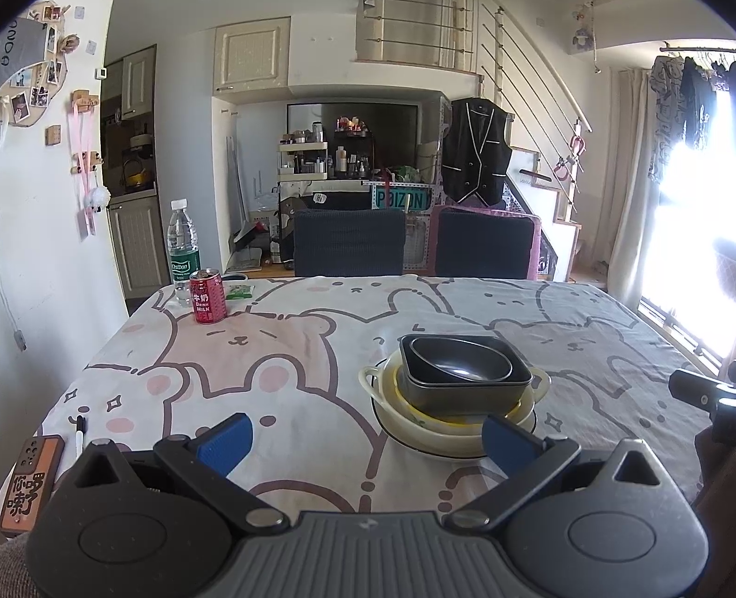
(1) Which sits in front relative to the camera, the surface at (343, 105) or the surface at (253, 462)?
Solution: the surface at (253, 462)
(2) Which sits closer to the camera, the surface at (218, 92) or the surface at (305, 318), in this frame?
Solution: the surface at (305, 318)
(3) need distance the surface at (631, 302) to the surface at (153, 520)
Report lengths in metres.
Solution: 3.5 m
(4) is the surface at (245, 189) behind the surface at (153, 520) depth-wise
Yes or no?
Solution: yes
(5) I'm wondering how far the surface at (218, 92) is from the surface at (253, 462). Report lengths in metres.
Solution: 2.3 m
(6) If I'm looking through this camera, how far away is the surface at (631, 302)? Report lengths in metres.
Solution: 2.5 m
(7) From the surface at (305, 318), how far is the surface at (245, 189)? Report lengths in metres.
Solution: 2.3 m
